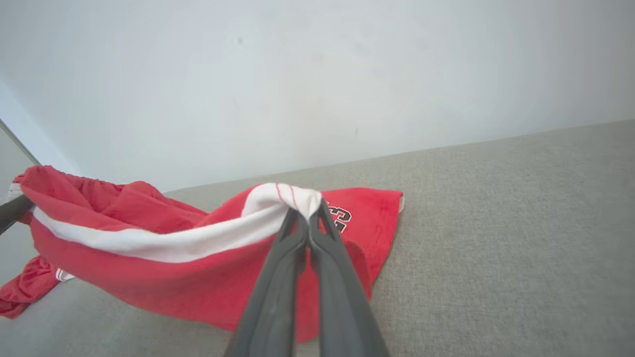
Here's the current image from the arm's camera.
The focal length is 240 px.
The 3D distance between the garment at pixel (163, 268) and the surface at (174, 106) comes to 64.2 centimetres.
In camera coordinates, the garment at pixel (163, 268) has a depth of 13.7 centimetres.
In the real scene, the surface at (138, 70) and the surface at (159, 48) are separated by 10.4 centimetres, point to point.
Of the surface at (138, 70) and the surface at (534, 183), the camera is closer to the surface at (534, 183).
